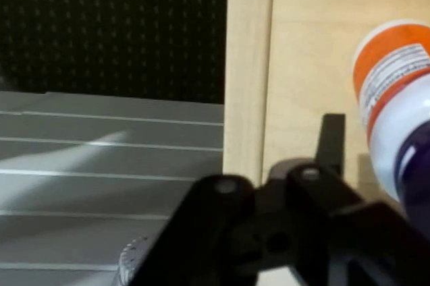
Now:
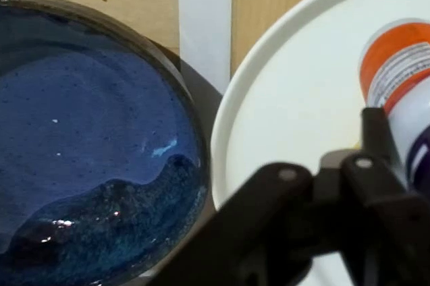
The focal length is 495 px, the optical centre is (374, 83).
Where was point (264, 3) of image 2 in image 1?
out of view
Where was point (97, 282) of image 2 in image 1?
out of view
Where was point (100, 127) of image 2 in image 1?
out of view
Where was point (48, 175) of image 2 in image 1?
out of view
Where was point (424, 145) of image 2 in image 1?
moved
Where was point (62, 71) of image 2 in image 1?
out of view
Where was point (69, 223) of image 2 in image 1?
out of view
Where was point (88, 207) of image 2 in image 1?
out of view
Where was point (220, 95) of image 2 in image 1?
out of view
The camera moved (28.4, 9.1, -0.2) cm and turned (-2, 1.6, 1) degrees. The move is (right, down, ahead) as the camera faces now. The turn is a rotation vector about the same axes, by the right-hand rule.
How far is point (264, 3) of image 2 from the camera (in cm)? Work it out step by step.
In image 1: out of view, so can't triangulate
Depth by eye ≈ 27.0 cm
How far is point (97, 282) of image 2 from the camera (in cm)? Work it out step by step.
In image 1: out of view, so can't triangulate
Depth by eye ≈ 29.6 cm
